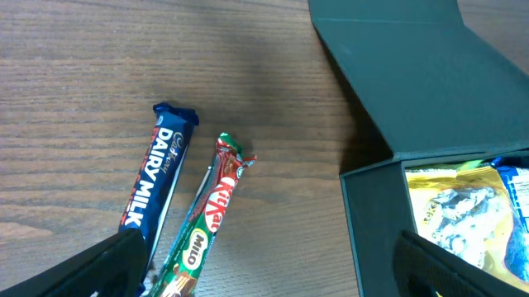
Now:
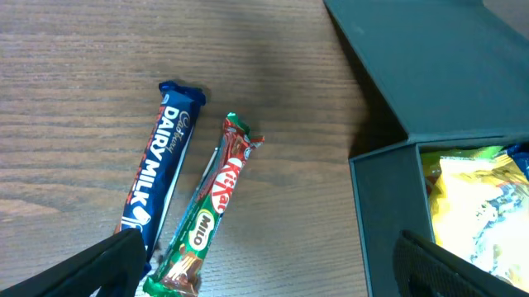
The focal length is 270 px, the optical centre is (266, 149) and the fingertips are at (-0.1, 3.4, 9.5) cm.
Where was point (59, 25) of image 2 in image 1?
[56, 50]
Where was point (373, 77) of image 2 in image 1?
[359, 97]
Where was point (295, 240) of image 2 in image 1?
[288, 257]
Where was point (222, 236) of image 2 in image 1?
[216, 254]
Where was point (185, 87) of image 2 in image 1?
[179, 109]
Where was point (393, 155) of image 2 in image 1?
[381, 171]
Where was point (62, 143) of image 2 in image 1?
[57, 165]
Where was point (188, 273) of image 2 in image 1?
[181, 293]
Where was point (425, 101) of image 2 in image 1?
[409, 119]
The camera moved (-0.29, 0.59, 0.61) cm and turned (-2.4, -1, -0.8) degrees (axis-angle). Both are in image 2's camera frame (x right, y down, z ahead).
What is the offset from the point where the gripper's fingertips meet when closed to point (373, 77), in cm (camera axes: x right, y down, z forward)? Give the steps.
Match in image 1: (359, 97)
Lens distortion: small
With the camera's turn undone = (359, 97) rotated by (2.4, 1, 0.8) degrees = (366, 86)
Shift in y = 86 − 77 = 9 px, too small to triangulate
Depth by eye ≈ 20.0 cm
Right of the camera = (x − centre x) × depth ÷ focal length = (373 − 266) × 20.0 ÷ 270 = 7.9 cm
Down from the camera = (y − centre y) × depth ÷ focal length = (77 − 149) × 20.0 ÷ 270 = -5.3 cm
From the fingertips = (right, down, depth) − fingertips = (7.9, -5.3, 20.0) − (-0.1, 3.4, 9.5) = (8.0, -8.7, 10.5) cm
Between the fingers? no
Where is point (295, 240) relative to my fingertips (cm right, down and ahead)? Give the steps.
Match in image 1: (288, 257)
Lens distortion: small
With the camera's turn undone = (288, 257) rotated by (2.4, 1, 0.8) degrees = (291, 245)
Shift in y = 245 − 240 = 5 px, too small to triangulate
Depth by eye ≈ 22.5 cm
Right of the camera = (x − centre x) × depth ÷ focal length = (295 − 266) × 22.5 ÷ 270 = 2.4 cm
Down from the camera = (y − centre y) × depth ÷ focal length = (240 − 149) × 22.5 ÷ 270 = 7.6 cm
From the fingertips = (right, down, depth) − fingertips = (2.4, 7.6, 22.5) − (-0.1, 3.4, 9.5) = (2.5, 4.2, 13.0) cm
Between the fingers? no
